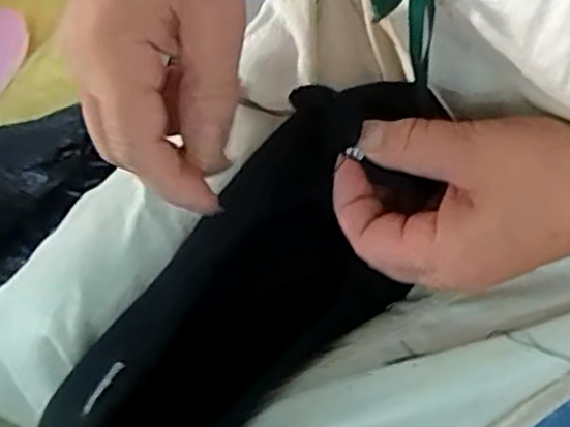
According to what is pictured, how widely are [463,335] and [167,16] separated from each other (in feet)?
0.592

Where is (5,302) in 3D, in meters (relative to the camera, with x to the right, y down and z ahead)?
(-0.141, 0.046, 0.373)

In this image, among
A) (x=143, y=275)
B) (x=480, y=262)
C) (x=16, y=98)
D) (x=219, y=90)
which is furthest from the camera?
(x=16, y=98)

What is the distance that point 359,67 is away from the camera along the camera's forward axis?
392mm

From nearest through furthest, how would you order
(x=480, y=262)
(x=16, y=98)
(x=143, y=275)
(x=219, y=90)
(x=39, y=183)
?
(x=480, y=262)
(x=219, y=90)
(x=143, y=275)
(x=39, y=183)
(x=16, y=98)

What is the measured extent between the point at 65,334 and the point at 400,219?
0.171 meters

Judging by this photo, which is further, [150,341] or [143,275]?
[143,275]

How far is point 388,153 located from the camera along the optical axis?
0.290 meters

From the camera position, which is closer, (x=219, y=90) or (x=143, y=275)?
(x=219, y=90)

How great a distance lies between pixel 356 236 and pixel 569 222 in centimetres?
8.9

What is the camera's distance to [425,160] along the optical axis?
278 millimetres

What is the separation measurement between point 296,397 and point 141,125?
0.427ft

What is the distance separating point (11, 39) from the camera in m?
0.941

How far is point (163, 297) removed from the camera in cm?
31.8

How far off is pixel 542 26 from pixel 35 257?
290mm

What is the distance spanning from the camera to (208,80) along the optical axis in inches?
11.42

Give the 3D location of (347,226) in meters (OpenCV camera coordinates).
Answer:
(0.027, 0.006, 0.299)

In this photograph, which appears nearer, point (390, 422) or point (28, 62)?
point (390, 422)

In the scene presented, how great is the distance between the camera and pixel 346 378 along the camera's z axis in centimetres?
29.7

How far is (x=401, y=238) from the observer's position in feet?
0.915

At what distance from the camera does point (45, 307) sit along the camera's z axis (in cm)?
35.1

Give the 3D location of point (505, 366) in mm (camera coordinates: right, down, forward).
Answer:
(96, 67, 290)

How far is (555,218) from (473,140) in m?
0.046
